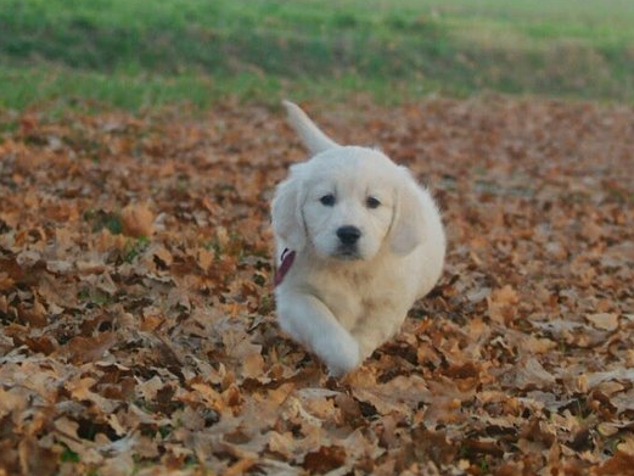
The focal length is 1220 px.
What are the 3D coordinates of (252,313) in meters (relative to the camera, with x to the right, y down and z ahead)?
(-0.31, 0.36, 5.91)

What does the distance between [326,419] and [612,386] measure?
58.0 inches

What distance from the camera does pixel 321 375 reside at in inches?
193

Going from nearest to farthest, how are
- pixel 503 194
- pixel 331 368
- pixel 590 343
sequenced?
1. pixel 331 368
2. pixel 590 343
3. pixel 503 194

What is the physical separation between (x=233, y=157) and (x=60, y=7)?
37.7 feet

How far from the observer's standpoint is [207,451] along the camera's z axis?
3.78m

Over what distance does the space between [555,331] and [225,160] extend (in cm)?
495

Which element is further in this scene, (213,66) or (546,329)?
(213,66)

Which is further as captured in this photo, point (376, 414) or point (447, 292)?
point (447, 292)

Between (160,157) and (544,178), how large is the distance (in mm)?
3964

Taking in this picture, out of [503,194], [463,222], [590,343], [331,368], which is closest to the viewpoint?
[331,368]

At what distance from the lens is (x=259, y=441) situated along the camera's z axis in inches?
153

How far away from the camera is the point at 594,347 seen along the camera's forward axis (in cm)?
599

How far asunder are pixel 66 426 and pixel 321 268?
1.75m

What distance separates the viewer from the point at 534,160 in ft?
44.1

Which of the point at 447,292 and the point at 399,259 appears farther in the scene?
the point at 447,292

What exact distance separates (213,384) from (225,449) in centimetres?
80

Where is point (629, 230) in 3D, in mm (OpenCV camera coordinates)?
(2494, -58, 9643)

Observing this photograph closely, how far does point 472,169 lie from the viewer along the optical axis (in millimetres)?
12085

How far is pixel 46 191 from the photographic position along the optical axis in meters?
8.24

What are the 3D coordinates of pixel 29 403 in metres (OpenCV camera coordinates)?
(-0.90, 0.52, 3.88)

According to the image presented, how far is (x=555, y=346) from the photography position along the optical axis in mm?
5943

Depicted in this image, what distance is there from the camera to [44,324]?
518cm
